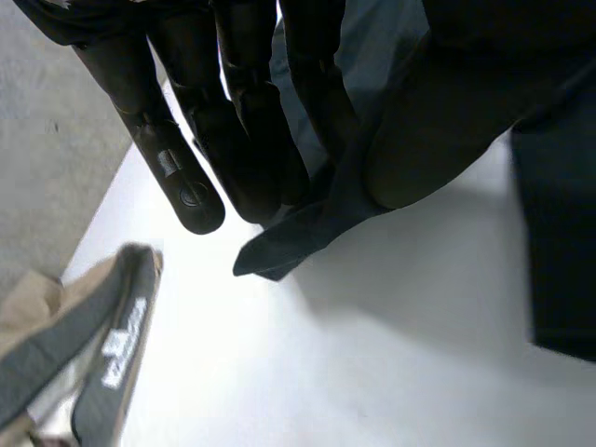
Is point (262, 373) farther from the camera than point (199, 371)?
No.

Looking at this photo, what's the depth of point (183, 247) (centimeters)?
30.9

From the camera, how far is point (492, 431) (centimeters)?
11.8

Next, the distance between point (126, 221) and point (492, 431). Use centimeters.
43.8

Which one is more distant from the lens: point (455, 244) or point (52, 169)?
point (52, 169)

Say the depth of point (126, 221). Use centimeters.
45.0

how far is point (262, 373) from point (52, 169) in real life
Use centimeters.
51.7

